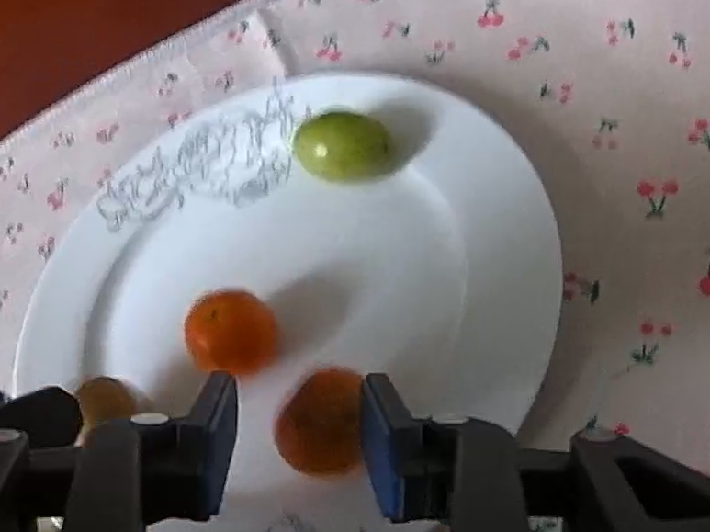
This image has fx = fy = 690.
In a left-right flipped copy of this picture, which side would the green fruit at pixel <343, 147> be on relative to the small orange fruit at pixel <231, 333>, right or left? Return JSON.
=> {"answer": "left"}
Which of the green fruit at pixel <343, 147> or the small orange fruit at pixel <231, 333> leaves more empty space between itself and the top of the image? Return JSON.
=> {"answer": "the small orange fruit"}
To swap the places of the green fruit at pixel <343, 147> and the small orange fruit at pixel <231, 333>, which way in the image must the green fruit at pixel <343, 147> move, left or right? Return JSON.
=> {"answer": "left"}
